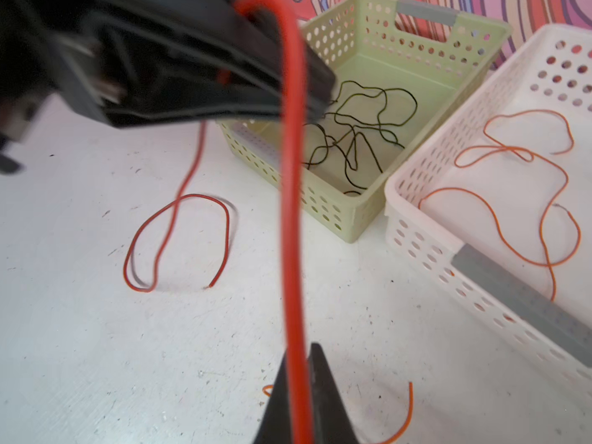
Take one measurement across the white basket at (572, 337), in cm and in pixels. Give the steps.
Physical size ~ 32.1 cm
Opposite edges: (550, 25), (550, 377)
Size in pixels = 377 - 25 = 352 px
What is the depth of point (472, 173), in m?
0.305
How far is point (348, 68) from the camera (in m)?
0.438
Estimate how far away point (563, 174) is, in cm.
29.0
